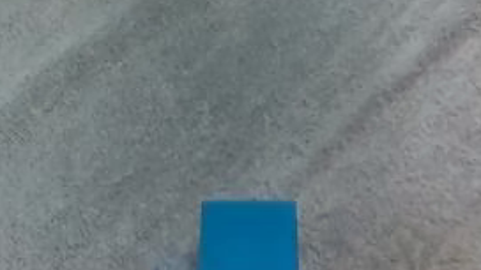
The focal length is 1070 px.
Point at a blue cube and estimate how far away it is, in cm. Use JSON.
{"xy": [248, 235], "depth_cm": 43.5}
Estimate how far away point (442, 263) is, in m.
0.457
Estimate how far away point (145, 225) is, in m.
0.488
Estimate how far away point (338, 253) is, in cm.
46.6
